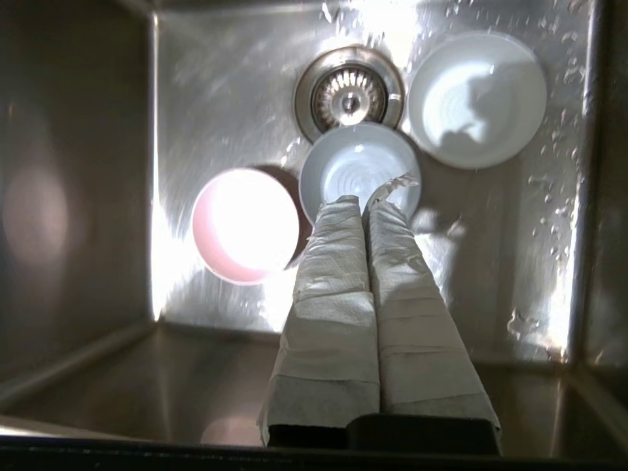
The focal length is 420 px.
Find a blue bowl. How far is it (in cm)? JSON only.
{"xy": [358, 164], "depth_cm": 44.8}
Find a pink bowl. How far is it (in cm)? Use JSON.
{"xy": [244, 226], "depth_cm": 48.6}
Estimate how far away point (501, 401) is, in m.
0.388
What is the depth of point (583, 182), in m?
0.403
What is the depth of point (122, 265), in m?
0.485
